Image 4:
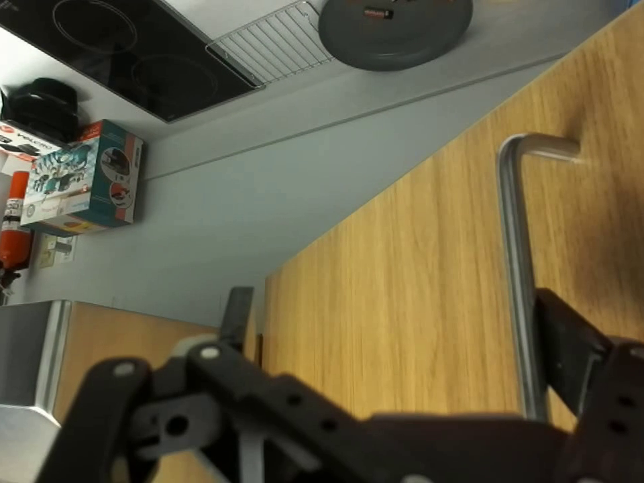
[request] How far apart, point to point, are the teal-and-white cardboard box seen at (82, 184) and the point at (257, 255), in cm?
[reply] 47.9
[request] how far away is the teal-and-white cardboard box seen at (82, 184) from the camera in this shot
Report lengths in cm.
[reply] 115.2
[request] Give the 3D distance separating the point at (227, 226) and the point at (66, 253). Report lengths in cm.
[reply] 59.8
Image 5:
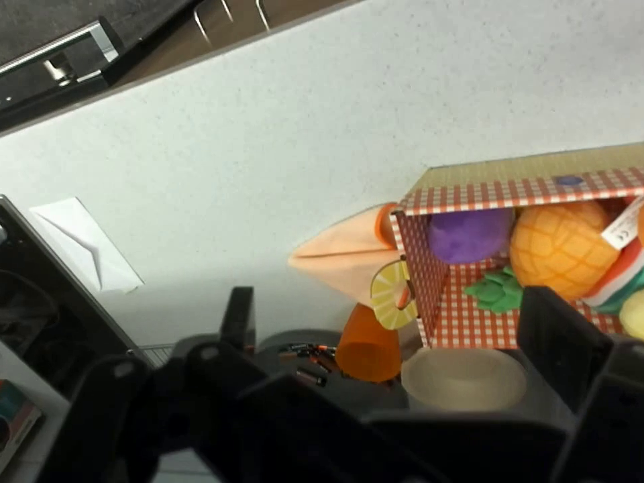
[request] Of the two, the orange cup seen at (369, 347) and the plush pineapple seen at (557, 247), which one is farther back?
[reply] orange cup
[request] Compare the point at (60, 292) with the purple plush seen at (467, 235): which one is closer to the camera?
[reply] purple plush seen at (467, 235)
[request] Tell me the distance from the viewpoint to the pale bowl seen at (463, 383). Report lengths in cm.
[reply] 69.8
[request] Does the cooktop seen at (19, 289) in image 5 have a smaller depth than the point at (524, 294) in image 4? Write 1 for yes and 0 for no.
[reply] 0
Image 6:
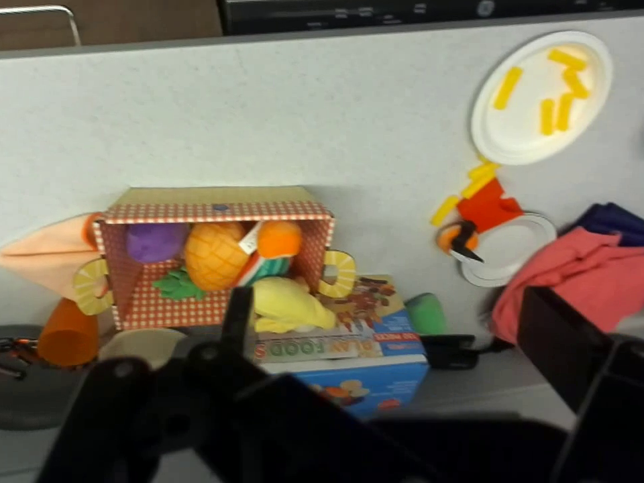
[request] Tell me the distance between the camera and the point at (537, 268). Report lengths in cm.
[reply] 81.3
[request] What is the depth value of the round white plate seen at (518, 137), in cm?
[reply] 68.5
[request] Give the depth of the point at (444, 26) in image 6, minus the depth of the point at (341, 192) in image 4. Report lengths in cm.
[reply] -41.2
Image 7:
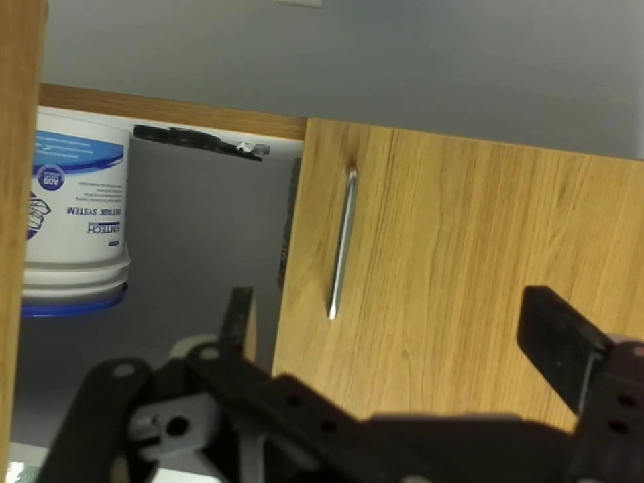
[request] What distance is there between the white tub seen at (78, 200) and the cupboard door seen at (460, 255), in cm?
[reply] 34.9
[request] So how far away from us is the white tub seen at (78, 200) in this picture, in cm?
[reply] 45.7
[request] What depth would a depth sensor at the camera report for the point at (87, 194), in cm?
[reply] 46.2
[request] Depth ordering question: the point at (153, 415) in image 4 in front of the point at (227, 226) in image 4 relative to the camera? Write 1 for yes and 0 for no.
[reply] 1
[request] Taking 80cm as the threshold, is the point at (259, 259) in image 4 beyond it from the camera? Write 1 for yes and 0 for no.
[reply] 1
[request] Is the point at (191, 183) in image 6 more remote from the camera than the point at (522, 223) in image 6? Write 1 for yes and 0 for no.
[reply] 0
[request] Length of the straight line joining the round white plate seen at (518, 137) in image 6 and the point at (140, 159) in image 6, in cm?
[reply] 49.7
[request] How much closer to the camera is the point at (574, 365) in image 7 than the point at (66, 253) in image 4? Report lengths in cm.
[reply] 125.6
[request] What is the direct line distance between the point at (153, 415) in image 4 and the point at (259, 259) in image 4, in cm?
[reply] 94.8
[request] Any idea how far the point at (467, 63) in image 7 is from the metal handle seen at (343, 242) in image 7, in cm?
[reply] 48.0
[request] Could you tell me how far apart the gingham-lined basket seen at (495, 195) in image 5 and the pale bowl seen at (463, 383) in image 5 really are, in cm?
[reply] 37.5
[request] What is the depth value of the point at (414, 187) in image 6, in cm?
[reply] 71.0
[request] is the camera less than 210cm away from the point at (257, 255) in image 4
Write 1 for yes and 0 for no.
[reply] 1
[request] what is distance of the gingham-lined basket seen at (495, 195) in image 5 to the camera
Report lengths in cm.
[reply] 41.0
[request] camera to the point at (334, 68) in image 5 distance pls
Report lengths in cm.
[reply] 45.7
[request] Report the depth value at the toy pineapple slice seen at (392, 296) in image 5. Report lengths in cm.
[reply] 47.1
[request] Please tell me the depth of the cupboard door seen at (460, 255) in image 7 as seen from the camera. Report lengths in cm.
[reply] 34.8
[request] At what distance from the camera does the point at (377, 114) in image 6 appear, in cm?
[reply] 62.1
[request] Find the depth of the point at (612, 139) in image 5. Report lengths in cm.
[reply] 45.3
